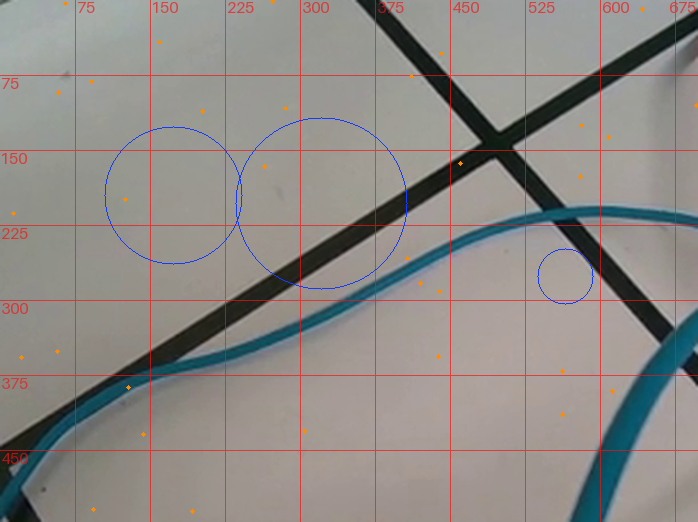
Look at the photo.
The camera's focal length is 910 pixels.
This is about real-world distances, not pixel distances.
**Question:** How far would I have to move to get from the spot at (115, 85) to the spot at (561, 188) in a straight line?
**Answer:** About 83 mm

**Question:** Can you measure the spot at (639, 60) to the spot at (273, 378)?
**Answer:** About 92 mm

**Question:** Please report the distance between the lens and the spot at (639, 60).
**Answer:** About 172 mm

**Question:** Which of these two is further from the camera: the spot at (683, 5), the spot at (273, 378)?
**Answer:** The spot at (683, 5)

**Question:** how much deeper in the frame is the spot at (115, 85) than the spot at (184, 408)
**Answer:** About 29 mm

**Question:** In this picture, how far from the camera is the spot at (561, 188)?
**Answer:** About 160 mm

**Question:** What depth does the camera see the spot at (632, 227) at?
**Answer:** About 156 mm

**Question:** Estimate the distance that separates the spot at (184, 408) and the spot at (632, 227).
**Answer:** About 82 mm

